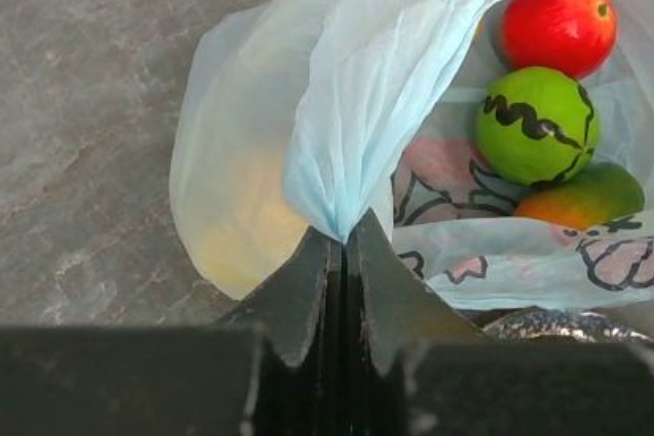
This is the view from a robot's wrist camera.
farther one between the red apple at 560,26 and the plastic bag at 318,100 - the red apple
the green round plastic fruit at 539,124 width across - 8 cm
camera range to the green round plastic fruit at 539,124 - 40 cm
